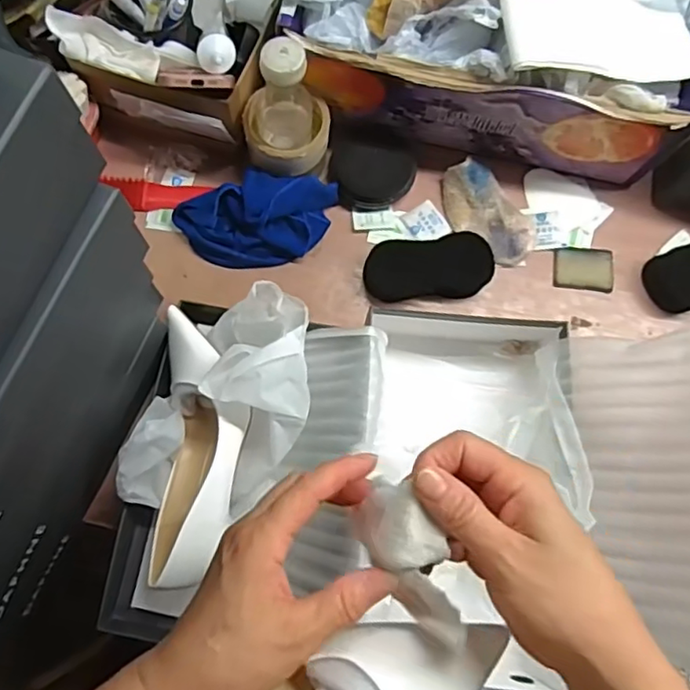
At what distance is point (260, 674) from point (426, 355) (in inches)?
15.10

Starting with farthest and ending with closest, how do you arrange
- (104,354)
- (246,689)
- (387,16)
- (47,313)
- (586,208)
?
(586,208) → (387,16) → (104,354) → (47,313) → (246,689)

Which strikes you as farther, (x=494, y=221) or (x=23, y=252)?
(x=494, y=221)

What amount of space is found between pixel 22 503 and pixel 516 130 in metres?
0.553

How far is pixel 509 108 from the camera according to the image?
589mm

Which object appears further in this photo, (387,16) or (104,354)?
(387,16)

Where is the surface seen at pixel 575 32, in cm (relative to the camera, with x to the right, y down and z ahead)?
(20.4, -27.8, 53.3)

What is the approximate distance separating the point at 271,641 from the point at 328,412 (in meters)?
0.257

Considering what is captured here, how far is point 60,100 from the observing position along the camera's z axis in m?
0.291

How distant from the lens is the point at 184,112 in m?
0.584

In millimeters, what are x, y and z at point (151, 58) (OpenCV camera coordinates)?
(-203, -301, 595)

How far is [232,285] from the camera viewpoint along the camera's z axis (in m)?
0.643

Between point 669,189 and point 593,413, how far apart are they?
0.954 ft

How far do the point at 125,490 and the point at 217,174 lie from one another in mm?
356

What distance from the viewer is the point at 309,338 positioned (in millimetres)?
567

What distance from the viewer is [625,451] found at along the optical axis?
508 mm

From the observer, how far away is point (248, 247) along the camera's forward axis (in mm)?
632

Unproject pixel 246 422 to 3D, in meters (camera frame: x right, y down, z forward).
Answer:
(-0.091, 0.070, 0.564)

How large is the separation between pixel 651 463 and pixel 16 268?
461mm

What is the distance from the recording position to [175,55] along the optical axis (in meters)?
0.607

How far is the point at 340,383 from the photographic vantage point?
0.554 metres

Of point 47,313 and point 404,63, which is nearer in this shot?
point 47,313

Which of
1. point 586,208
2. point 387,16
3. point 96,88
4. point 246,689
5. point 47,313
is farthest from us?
point 586,208
